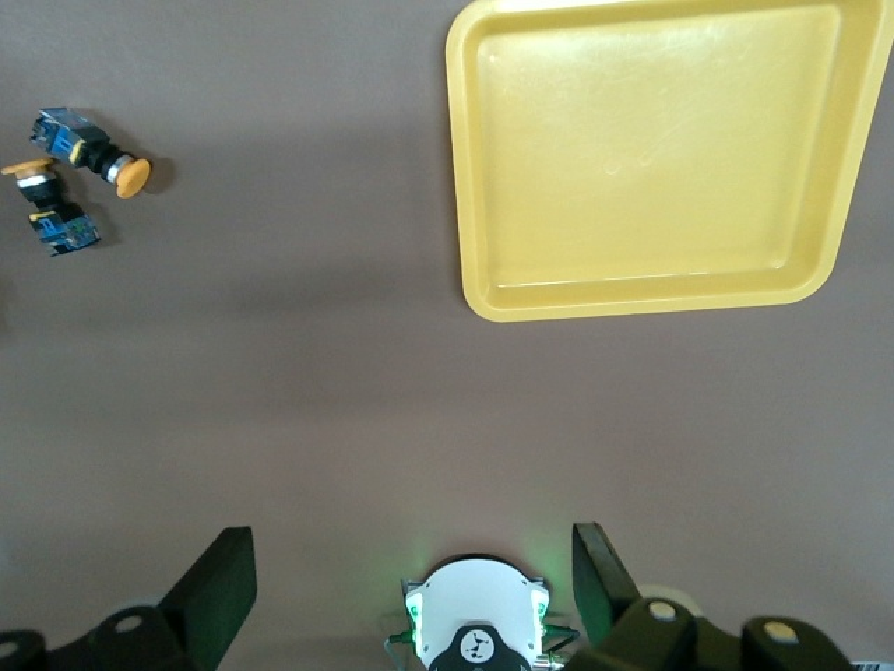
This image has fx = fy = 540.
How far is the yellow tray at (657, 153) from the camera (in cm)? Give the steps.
Physical span ≈ 32.9 cm
Edges: (454, 160), (859, 160)
Span in the image = 859 - 454 = 405 px
Depth = focal length · physical span / span in the image = 540 · 32.9 / 405 = 43.9 cm
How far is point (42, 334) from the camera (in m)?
0.55
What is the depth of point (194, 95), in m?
0.45
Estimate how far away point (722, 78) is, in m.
0.43
